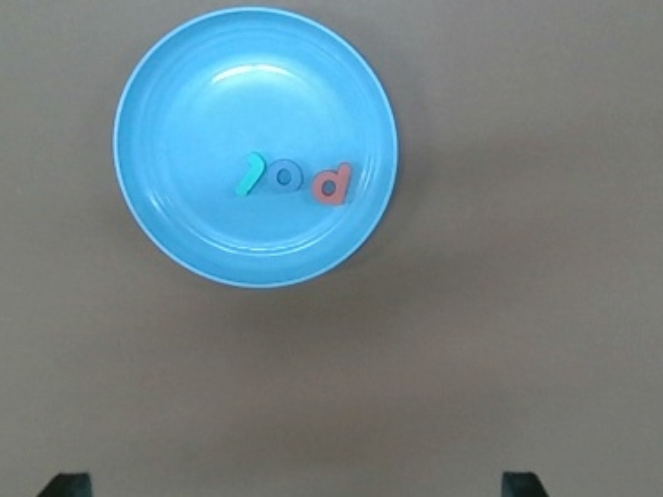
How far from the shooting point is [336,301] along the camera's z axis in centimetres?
53.9

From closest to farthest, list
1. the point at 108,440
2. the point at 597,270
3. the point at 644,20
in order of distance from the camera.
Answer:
the point at 644,20, the point at 597,270, the point at 108,440

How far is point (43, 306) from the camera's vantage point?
0.539m

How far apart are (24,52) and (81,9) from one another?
52 mm

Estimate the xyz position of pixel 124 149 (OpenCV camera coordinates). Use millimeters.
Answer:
(-144, -69, 483)

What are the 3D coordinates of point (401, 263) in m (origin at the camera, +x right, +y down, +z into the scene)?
(0.053, 0.011, 0.531)

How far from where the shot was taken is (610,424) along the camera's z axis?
0.570 m

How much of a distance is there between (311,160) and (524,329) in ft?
0.705

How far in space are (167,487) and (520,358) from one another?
31.0cm

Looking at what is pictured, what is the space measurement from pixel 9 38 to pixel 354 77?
244 millimetres

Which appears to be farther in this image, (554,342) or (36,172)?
(554,342)

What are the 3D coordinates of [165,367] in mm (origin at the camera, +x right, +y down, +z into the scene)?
(-132, 94, 554)

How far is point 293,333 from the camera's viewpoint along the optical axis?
0.546m

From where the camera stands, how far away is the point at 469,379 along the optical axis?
0.558 metres

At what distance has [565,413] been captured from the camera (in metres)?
0.567

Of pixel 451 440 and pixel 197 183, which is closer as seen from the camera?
pixel 197 183

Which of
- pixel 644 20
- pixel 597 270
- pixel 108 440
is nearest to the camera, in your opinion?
pixel 644 20

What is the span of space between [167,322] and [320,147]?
18.3cm

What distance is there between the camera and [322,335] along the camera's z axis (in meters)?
0.547

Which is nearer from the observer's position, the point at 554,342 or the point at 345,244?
the point at 345,244

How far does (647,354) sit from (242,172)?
352 mm

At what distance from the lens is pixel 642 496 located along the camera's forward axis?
1.933 ft

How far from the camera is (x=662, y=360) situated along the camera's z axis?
554 mm
